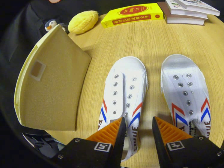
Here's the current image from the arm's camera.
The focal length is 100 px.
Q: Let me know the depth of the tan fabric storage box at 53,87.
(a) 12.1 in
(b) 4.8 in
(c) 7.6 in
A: c
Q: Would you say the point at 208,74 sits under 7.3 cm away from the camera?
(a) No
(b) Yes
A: a
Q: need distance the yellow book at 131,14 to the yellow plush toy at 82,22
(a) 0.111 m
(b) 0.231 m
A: b
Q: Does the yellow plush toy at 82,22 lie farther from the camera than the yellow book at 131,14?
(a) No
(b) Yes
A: b
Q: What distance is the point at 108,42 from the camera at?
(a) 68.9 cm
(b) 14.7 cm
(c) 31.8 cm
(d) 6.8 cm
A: c
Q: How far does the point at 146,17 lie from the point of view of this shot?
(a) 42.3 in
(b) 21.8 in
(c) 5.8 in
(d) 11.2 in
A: d
